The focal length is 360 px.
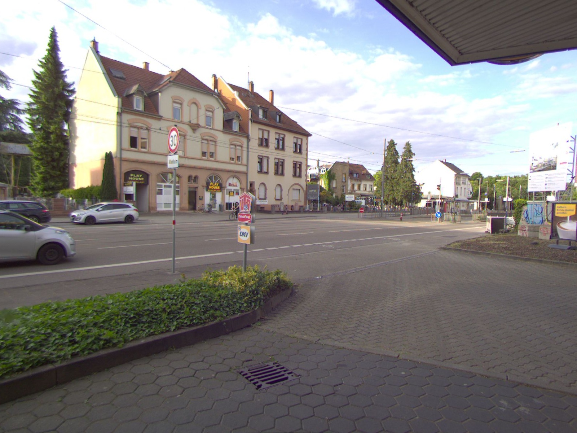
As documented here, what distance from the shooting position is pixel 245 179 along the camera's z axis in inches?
1758

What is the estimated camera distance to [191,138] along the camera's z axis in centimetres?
3861

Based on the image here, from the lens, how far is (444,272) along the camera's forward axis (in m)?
8.63

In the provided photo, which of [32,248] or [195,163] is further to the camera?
[195,163]

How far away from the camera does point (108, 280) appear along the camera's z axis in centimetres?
728

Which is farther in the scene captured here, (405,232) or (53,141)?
(53,141)

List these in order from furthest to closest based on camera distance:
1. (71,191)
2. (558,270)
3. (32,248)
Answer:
1. (71,191)
2. (32,248)
3. (558,270)

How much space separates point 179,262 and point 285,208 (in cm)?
3623

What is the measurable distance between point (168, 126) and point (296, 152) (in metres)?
44.3

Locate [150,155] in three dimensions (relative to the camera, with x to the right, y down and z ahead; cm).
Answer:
(-1361, -576, 3513)

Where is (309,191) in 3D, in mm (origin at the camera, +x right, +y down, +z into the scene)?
(3193, -3620, 52831)

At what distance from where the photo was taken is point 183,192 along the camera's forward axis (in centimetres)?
3823

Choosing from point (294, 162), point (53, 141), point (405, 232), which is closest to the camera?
point (405, 232)

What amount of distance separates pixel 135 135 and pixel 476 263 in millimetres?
32551

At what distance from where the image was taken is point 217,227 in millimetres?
20738

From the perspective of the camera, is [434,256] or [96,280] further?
[434,256]

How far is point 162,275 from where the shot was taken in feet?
26.0

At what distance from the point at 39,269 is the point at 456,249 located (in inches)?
499

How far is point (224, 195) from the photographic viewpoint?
42645 millimetres

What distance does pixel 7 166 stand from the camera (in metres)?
62.4

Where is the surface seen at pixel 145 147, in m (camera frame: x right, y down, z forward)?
(-14.02, -6.46, 34.89)

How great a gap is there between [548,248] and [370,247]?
5754mm

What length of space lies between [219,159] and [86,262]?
32.8 metres
